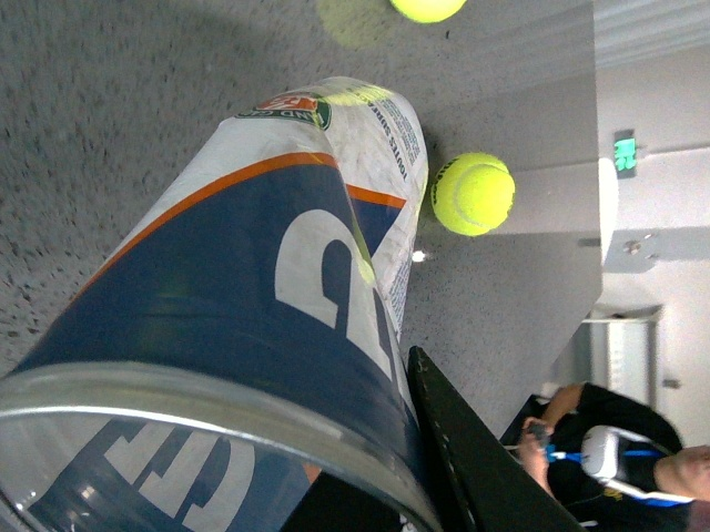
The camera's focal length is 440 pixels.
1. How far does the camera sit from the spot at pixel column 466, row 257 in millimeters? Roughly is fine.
448
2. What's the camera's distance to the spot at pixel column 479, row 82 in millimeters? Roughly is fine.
474
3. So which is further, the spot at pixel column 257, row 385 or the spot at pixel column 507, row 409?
spot at pixel column 507, row 409
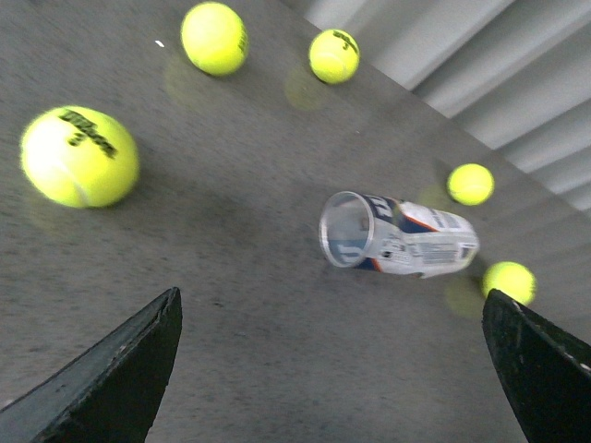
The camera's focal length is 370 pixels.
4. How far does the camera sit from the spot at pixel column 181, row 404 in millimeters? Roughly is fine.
254
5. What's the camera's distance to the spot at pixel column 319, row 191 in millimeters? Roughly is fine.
423
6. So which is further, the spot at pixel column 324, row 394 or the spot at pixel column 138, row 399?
spot at pixel column 324, row 394
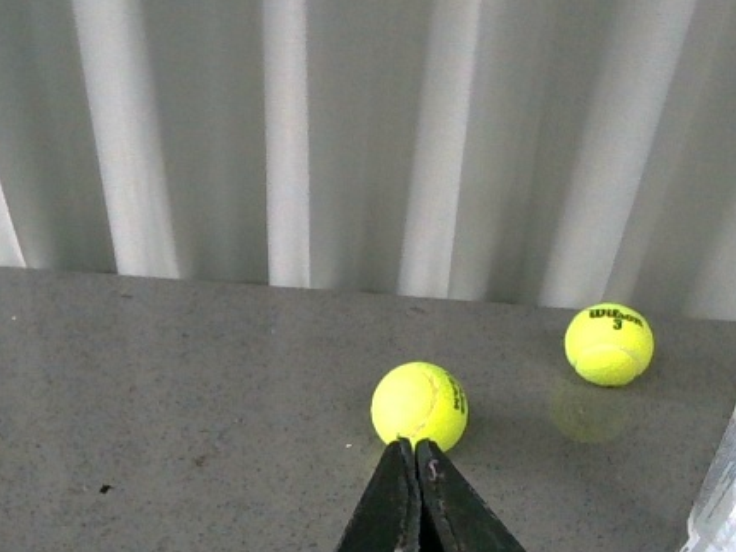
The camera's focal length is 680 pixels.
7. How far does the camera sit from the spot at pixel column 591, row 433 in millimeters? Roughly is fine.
518
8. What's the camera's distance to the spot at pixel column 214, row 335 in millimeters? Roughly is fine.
598
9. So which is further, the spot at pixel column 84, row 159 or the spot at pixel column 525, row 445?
spot at pixel column 84, row 159
